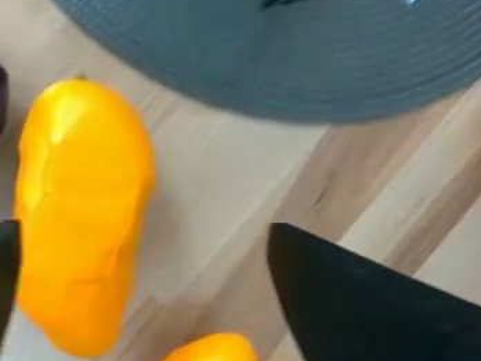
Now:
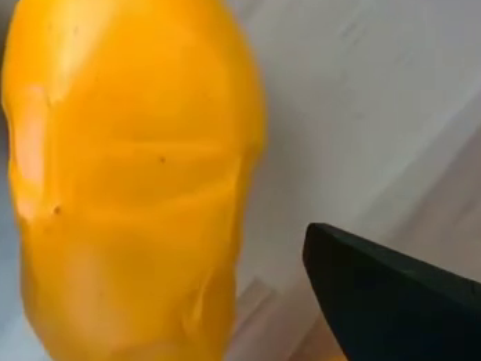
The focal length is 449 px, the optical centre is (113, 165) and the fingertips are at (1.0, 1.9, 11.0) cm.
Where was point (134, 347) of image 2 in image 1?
[77, 284]
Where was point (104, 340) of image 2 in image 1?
[56, 275]
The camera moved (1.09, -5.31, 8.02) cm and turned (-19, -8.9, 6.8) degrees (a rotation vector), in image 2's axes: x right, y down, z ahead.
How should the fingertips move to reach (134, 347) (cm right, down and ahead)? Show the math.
In image 1: (77, 284)
Lens distortion: small
Corrected for the turn = (77, 284) rotated by (19, 8.9, -6.8) degrees = (153, 132)
Disparity in y = 132 - 347 = -215 px
Pixels from centre = 132 - 165 = -33 px
Depth = (focal length * move down - pixels from centre * move ahead) / disparity = (449 * (-5.31) - (-33) * 8.02) / (-215) = (-2384.19 - (-264.66)) / (-215) = -2119.53 / (-215) = 9.9 cm
Right of the camera = (x - centre x) * depth / focal length = (134 - 113) * 9.9 / 449 = 0.5 cm
Down from the camera = (y - centre y) * depth / focal length = (347 - 165) * 9.9 / 449 = 4.0 cm
From the fingertips = (right, down, depth) - fingertips = (0.5, 4.0, 9.9) - (1.0, 1.9, 11.0) = (-0.5, 2.1, -1.1) cm
Between the fingers? maybe
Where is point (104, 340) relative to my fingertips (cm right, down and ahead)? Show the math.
In image 1: (56, 275)
Lens distortion: small
Corrected for the turn = (56, 275) rotated by (19, 8.9, -6.8) degrees = (131, 125)
Disparity in y = 125 - 340 = -215 px
Pixels from centre = 125 - 165 = -40 px
Depth = (focal length * move down - pixels from centre * move ahead) / disparity = (449 * (-5.31) - (-40) * 8.02) / (-215) = (-2384.19 - (-320.8)) / (-215) = -2063.39 / (-215) = 9.6 cm
Right of the camera = (x - centre x) * depth / focal length = (104 - 113) * 9.6 / 449 = -0.2 cm
Down from the camera = (y - centre y) * depth / focal length = (340 - 165) * 9.6 / 449 = 3.7 cm
From the fingertips = (right, down, depth) - fingertips = (-0.2, 3.7, 9.6) - (1.0, 1.9, 11.0) = (-1.2, 1.8, -1.4) cm
Between the fingers? maybe
